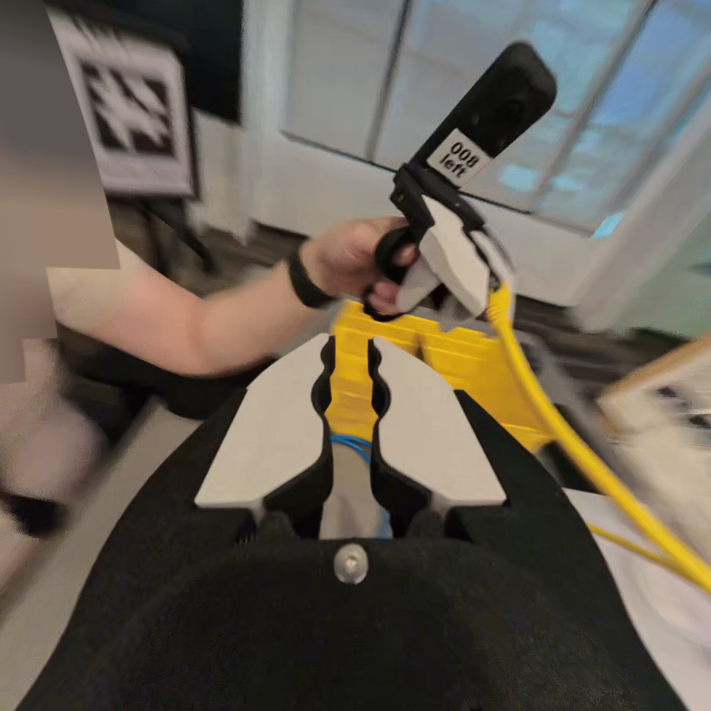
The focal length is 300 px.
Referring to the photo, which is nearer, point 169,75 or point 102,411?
point 102,411

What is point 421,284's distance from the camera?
18.4 centimetres

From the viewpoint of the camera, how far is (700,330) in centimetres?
335.1

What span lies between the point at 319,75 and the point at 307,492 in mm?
2962

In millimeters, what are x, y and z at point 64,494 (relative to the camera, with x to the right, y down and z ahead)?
(-325, 155, 333)

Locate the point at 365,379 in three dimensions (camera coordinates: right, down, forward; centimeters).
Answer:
(1.7, 4.2, 51.2)

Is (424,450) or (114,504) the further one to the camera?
(114,504)

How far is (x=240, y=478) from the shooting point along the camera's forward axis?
0.223 feet

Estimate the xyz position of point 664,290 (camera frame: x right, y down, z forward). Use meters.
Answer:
(2.773, -0.584, 2.680)

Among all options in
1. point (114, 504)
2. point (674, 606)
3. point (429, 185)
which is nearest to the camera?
point (429, 185)

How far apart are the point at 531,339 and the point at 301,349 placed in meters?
0.839

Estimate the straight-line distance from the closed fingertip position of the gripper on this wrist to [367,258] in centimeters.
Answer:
11.8

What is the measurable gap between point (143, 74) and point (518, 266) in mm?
3146

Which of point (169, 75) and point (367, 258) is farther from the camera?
point (169, 75)

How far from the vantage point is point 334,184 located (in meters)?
2.557

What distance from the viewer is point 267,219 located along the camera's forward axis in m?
2.733

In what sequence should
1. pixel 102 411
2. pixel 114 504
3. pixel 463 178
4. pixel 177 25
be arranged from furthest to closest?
pixel 177 25 → pixel 102 411 → pixel 114 504 → pixel 463 178

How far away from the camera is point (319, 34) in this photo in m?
2.044

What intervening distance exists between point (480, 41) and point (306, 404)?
10.072ft

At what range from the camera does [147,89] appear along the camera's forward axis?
2.047ft

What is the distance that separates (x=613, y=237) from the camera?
2.768 meters

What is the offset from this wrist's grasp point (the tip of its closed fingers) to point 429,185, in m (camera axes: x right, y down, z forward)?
(0.051, -0.107, 0.055)

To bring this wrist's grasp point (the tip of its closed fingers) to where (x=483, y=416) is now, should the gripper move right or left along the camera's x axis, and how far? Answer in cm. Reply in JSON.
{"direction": "right", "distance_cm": 3.8}

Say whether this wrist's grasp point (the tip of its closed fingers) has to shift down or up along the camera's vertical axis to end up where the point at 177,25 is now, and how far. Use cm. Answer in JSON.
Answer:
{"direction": "up", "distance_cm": 106.4}

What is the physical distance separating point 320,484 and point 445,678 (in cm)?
4.1

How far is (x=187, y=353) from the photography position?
370 mm

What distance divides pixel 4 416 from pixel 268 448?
0.372 meters
